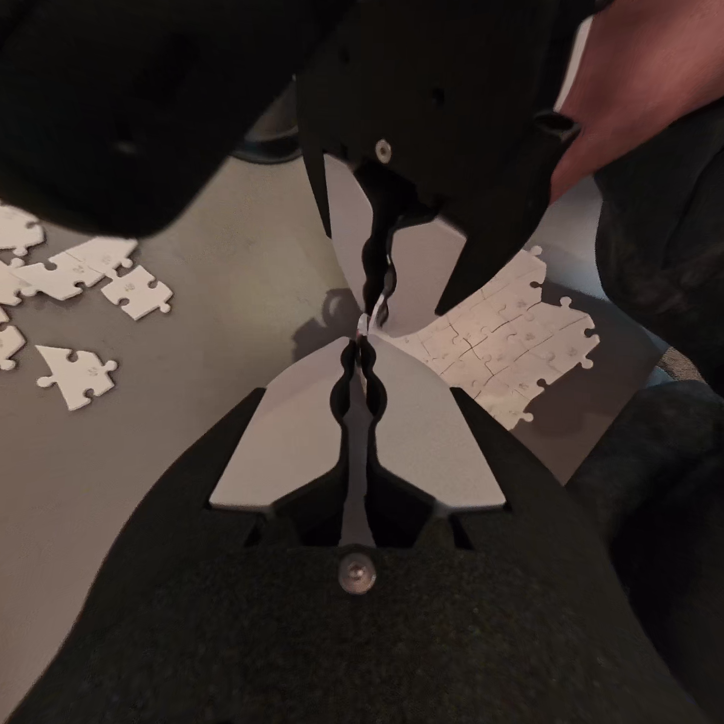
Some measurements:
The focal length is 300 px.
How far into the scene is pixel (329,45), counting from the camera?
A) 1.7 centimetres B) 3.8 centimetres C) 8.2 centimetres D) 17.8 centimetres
C
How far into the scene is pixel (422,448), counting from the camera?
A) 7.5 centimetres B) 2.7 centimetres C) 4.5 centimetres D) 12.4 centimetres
A
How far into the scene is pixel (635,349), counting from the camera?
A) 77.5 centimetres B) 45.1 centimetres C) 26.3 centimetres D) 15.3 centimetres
C
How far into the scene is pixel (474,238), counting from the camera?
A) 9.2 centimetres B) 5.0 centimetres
A
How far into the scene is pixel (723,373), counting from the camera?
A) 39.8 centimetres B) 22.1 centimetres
B
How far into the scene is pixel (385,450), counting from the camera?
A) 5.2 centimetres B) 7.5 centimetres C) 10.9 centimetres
B
